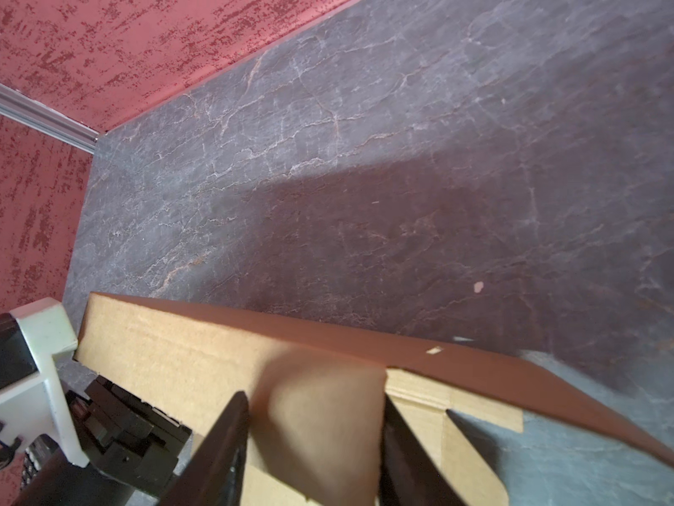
I want to know how far the point at (311, 286) is from the camera.
[A] 26.1 cm
[B] 56.2 cm
A
I want to know how far the point at (443, 254) is from the camera.
[A] 49.6 cm
[B] 22.1 cm
[C] 33.1 cm
[D] 14.7 cm
B
I want to know how far the point at (509, 423) is from the camera.
[A] 36.1 cm
[B] 18.0 cm
[C] 72.5 cm
B
I want to know how far the point at (639, 241) is from the camera.
[A] 18.0 cm
[B] 30.0 cm
A
I want to know how far the point at (465, 279) is from the camera.
[A] 99.3 cm
[B] 45.9 cm
[C] 215.0 cm
[D] 21.2 cm
D
I want to know how far the point at (249, 138) is from the camera.
[A] 52.7 cm
[B] 33.2 cm
[C] 83.9 cm
[D] 133.4 cm
B
